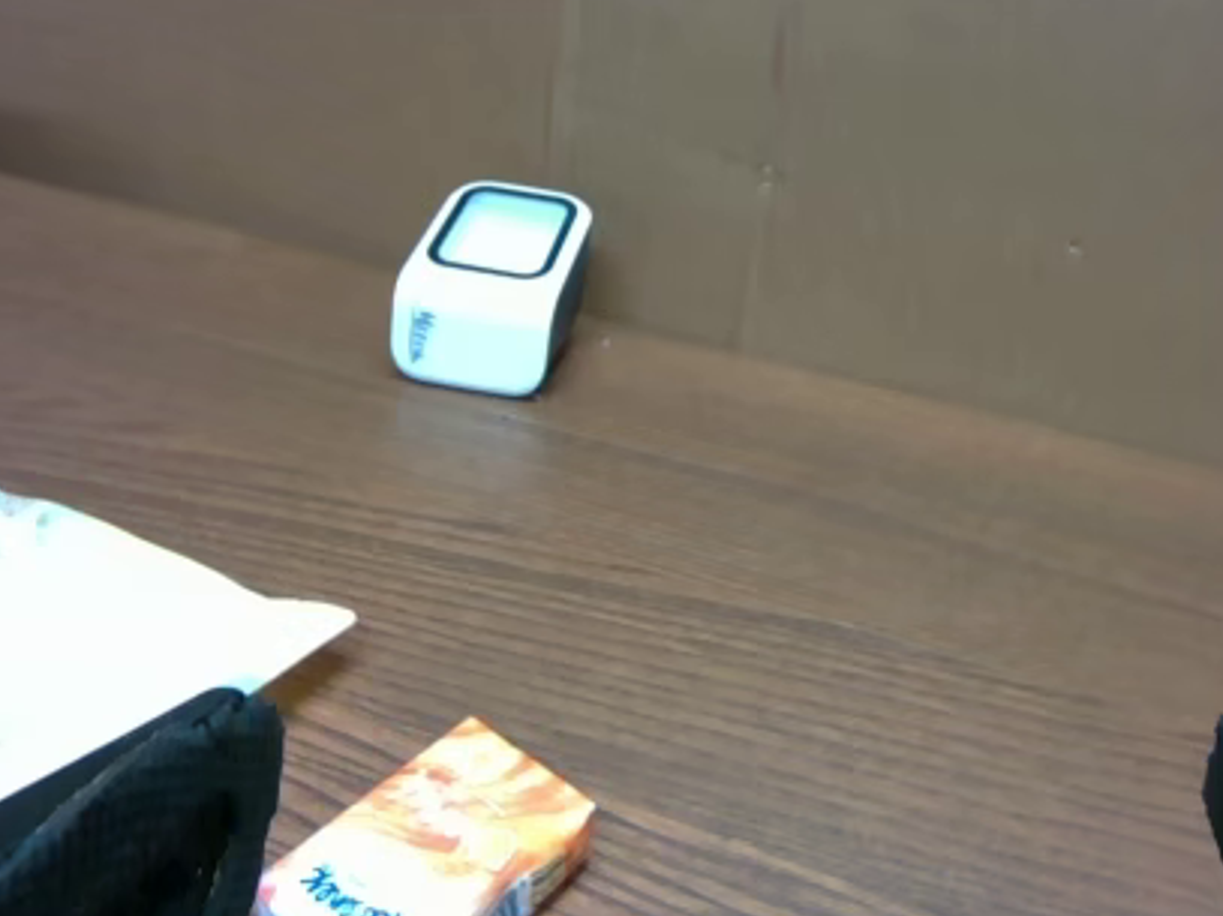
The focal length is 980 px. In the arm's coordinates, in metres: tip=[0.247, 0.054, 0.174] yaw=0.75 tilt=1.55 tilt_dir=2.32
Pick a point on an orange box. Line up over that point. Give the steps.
Orange box: pixel (461, 842)
Where the gripper would land: below the image
Error right in the image ≈ -0.055 m
Error up in the image ≈ 0.110 m
Image right, in the arm's axes = (cos(yaw), sin(yaw)) = (cos(0.75), sin(0.75)) = (0.732, 0.682)
Image up, in the arm's axes = (-sin(yaw), cos(yaw)) = (-0.682, 0.732)
Move = error right × image right + error up × image up = -0.055 × (0.732, 0.682) + 0.110 × (-0.682, 0.732) = (-0.115, 0.043) m
Target = tip + move = (0.247, 0.054) + (-0.115, 0.043) = (0.132, 0.097) m
Distance to move = √((-0.115)² + 0.043²) = 0.123 m
Already lined up (within 0.02 m)? 0.123 ≥ 0.02, so no
